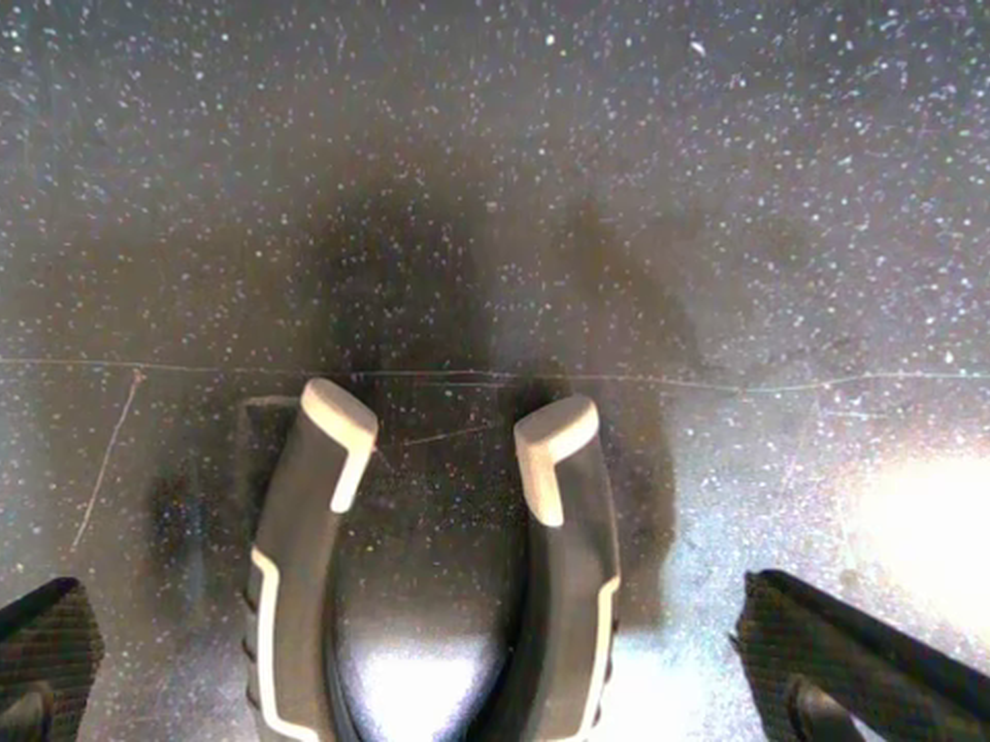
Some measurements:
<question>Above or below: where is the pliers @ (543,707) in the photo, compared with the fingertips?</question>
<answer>The pliers @ (543,707) appears below the fingertips in the photo.</answer>
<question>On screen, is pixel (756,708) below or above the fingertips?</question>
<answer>Pixel (756,708) appears below the fingertips in the frame.</answer>
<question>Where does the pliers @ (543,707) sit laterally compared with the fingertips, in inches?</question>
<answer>0.8 in right, approximately.</answer>
